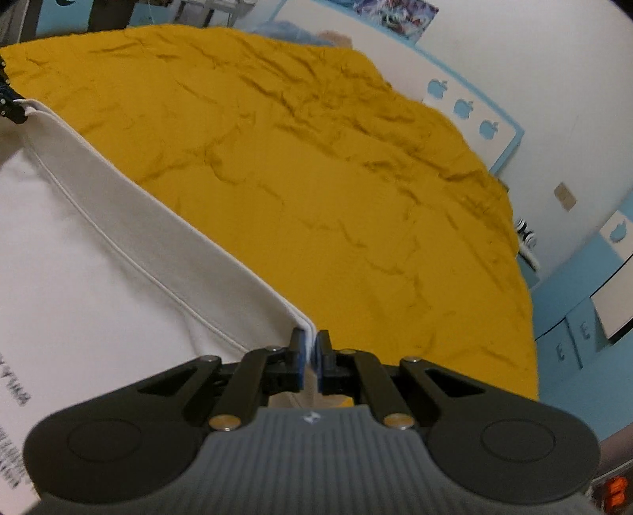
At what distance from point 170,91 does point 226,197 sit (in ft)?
1.193

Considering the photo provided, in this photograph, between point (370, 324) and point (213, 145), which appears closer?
point (370, 324)

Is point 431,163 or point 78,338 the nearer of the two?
point 78,338

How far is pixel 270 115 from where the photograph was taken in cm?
58.2

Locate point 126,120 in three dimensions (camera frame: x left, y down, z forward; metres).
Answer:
(0.281, -0.220, 0.334)

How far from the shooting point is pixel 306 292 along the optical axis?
10.92 inches

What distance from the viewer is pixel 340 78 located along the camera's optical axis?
1.001 metres

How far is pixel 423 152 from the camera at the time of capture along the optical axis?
0.921 meters

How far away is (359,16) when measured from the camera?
120.9 centimetres

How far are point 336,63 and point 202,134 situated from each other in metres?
0.925

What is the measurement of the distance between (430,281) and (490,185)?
91.8cm

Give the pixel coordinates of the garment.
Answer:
(99, 269)

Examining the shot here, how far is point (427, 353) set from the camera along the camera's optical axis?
0.300m

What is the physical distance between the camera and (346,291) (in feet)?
0.999

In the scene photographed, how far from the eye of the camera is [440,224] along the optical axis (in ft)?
1.975

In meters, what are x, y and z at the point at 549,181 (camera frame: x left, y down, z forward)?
(-1.368, -0.502, 1.266)

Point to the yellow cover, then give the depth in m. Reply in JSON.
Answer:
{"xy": [317, 177], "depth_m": 0.451}

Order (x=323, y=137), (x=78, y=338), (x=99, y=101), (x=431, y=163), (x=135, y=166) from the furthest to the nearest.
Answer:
(x=431, y=163)
(x=323, y=137)
(x=99, y=101)
(x=135, y=166)
(x=78, y=338)

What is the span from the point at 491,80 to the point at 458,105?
0.889 feet
